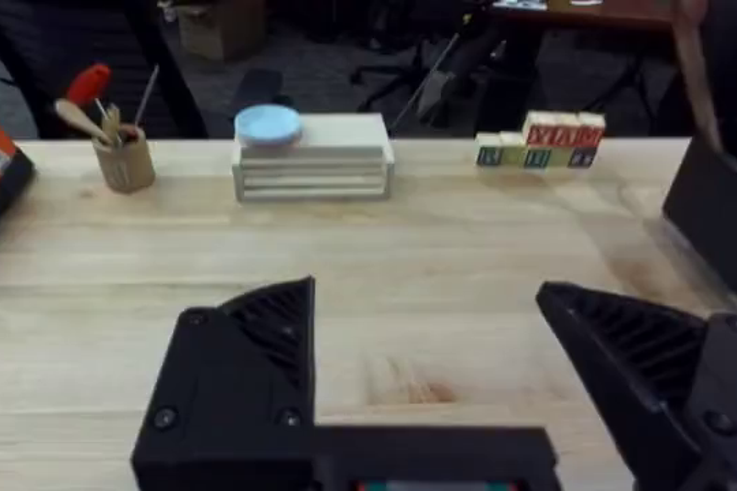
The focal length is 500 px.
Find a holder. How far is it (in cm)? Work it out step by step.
Location: (124, 161)
Endpoints: (99, 167), (148, 152)
Apparent size = √((148 − 99)² + (167 − 152)²) = 51 px
Real size ≈ 5.7 cm
Depth = focal length × real size ÷ apparent size = 500 × 5.7 ÷ 51 = 55.9 cm
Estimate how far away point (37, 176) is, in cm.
62.5
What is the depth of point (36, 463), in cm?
36.3
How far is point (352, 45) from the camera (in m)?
3.256
